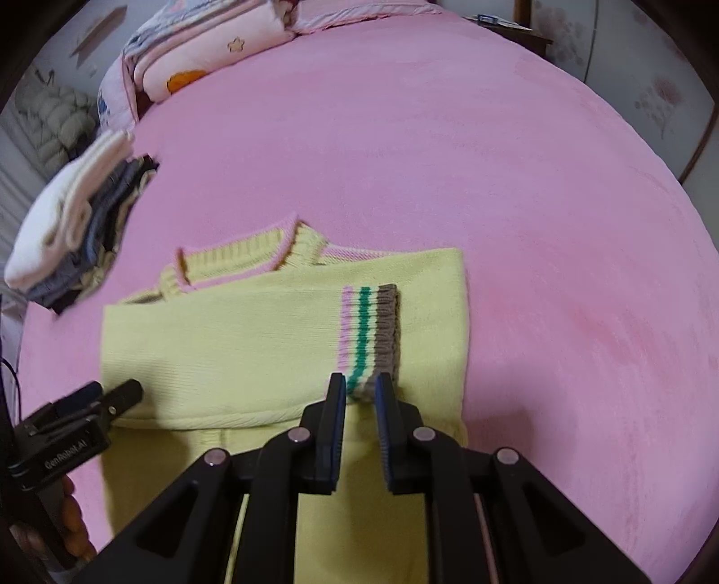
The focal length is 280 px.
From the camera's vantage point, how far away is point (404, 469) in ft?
0.226

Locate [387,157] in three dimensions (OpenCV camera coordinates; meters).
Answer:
(0.024, -0.141, 0.228)

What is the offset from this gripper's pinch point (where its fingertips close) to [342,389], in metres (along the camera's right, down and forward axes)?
(-0.009, -0.004, -0.020)

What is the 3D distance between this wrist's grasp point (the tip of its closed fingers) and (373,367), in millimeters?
13

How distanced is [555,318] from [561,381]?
4.1 centimetres

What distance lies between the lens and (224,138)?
12.38 inches

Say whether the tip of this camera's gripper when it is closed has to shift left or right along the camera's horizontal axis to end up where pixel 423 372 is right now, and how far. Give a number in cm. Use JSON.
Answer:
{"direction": "right", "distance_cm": 3.2}

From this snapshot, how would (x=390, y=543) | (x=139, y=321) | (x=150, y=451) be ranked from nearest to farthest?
(x=390, y=543)
(x=150, y=451)
(x=139, y=321)

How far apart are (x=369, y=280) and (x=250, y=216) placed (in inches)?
5.61

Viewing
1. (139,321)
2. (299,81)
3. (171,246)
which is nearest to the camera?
(139,321)

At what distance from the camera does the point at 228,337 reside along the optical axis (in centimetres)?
16.1

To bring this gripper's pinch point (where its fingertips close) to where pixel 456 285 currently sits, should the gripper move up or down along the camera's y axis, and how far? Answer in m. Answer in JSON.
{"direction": "up", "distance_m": 0.050}

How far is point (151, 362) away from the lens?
16.2 cm

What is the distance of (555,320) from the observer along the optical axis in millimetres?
145

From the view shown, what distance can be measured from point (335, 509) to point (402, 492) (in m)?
0.088

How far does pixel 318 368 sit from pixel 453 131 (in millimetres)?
264

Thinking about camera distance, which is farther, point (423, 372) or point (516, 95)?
point (516, 95)

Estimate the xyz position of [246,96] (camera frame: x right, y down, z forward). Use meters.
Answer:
(-0.223, -0.410, 0.380)

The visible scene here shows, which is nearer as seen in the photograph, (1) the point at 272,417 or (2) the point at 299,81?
(1) the point at 272,417

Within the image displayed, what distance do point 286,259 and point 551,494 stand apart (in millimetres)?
189

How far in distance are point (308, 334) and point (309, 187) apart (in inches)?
5.71

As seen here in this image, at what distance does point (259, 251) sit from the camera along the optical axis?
0.193m

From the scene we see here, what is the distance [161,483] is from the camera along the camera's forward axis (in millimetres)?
138

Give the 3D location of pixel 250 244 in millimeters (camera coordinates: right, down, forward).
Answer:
(-85, -50, 197)

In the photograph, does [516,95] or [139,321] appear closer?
[139,321]

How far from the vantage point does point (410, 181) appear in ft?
0.689

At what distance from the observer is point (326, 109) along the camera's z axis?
0.292m
